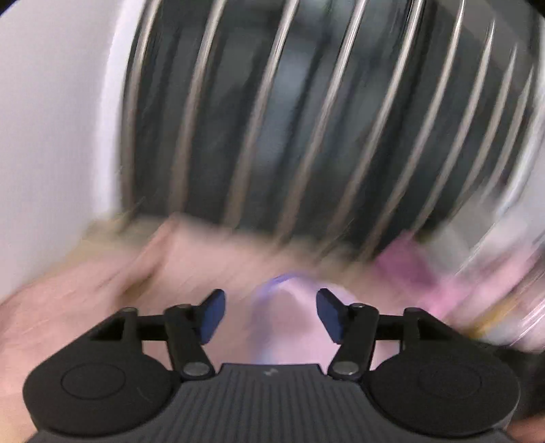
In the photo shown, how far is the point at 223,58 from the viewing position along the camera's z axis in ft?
1.47

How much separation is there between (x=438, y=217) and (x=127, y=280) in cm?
87.2

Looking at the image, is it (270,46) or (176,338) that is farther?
(270,46)

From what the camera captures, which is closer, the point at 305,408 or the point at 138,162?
the point at 305,408

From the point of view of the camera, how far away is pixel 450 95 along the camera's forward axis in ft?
1.74

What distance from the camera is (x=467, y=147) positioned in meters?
0.59

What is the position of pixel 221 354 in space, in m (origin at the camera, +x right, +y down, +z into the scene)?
(-0.088, 0.210, 0.400)

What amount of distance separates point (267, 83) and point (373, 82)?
0.28 metres

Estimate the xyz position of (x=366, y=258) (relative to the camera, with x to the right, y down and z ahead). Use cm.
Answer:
(28.0, 7.6, 72.2)

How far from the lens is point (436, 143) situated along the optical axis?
59.3 centimetres

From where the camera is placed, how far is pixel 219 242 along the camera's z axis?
23.93 inches

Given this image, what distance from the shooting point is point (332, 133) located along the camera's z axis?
1.913ft

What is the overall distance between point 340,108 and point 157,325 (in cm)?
61.5

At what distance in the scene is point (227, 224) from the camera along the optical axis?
632 mm

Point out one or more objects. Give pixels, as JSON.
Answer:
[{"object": "white wall", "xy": [51, 119]}]

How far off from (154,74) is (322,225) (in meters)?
0.59

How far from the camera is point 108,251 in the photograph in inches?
19.44

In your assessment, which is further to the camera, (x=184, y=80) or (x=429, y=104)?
(x=429, y=104)
